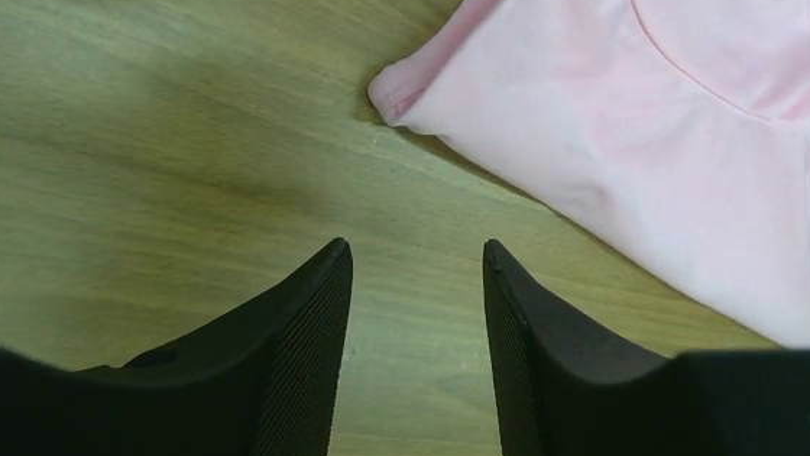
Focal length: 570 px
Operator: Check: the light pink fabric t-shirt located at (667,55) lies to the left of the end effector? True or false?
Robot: false
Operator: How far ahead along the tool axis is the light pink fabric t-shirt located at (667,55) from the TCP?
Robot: 127 millimeters
